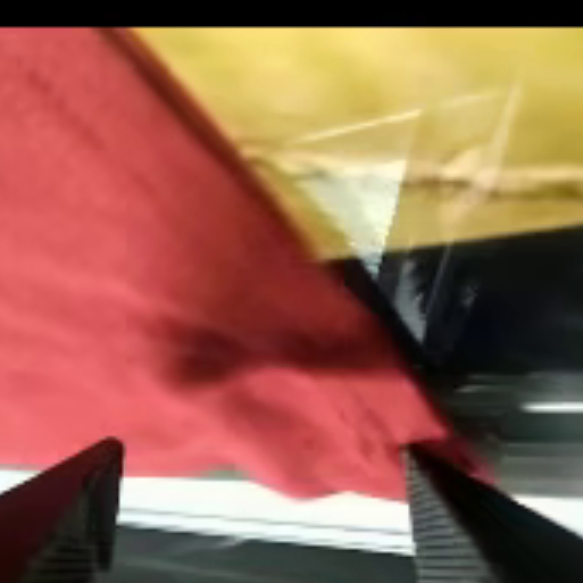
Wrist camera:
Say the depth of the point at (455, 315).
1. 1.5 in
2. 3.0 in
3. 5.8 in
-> 3
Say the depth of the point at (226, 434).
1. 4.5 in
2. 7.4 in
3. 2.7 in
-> 2
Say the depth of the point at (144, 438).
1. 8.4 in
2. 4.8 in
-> 1
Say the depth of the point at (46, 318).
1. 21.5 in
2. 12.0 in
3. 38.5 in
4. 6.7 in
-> 4
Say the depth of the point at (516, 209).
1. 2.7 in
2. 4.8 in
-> 2
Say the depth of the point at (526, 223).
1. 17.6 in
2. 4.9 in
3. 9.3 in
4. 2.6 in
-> 2
